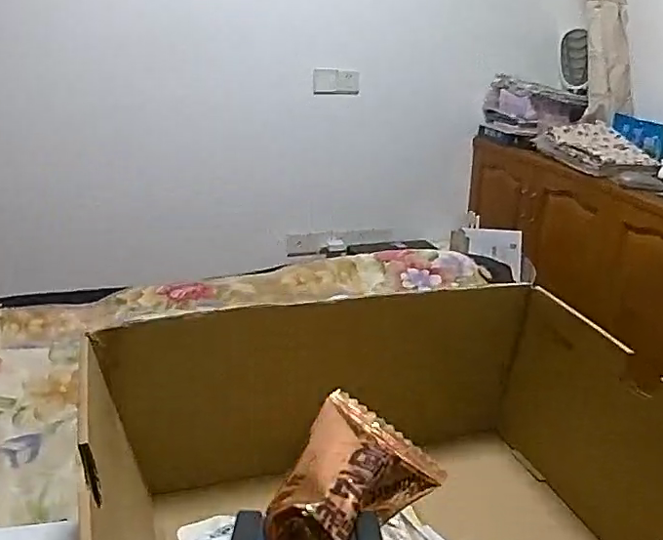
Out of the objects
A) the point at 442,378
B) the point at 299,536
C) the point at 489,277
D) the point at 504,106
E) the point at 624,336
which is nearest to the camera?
the point at 299,536

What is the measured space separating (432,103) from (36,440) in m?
1.868

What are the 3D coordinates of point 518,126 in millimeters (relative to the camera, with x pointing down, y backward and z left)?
(-546, -2102, -682)

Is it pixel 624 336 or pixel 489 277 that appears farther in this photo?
pixel 624 336

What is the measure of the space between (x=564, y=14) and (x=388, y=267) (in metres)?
1.604

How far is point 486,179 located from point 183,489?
210.8cm

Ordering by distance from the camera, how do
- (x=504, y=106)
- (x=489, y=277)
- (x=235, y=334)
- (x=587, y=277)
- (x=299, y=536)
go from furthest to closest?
(x=504, y=106) > (x=587, y=277) > (x=489, y=277) > (x=235, y=334) > (x=299, y=536)

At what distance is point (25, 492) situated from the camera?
2.310 feet

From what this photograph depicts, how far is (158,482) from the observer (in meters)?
0.359

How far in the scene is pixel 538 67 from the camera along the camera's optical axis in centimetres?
231.7

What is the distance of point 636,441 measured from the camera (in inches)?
12.42

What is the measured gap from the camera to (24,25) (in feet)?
5.331

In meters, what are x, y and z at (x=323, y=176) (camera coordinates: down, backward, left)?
(-0.345, -2.189, 0.029)

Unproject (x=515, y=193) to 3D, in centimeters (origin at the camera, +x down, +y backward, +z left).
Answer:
(-29.3, -212.0, -66.8)

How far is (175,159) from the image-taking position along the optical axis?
1.976 m

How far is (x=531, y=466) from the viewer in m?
0.406

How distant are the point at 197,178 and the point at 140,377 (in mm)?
1771

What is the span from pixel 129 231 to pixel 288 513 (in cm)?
200.8

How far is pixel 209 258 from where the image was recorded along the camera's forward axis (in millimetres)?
2147

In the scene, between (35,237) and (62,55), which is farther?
(35,237)

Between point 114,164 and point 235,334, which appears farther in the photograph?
point 114,164

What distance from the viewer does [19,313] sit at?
1.169m

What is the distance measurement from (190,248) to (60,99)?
0.709m
